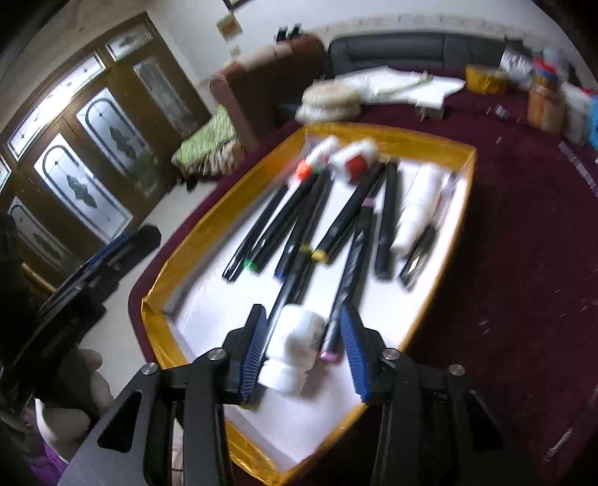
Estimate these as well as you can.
**Question:** Tell me if the small white plastic bottle @ x=295, y=348 is nearer to the camera than 5.4 cm. True or false?
**Answer:** False.

**Question:** I need to know: is the spot at pixel x=418, y=100 nearer the camera than the spot at pixel x=117, y=185 is? True or false?
**Answer:** True.

**Question:** Is the spot at pixel x=407, y=196 less than 30 cm away from where the picture was taken? True or false?
**Answer:** True.

**Question:** What's the z-distance of the spot at pixel x=347, y=335 from the camera (centimeters)? Roughly is fine. Digits only.
**Answer:** 10

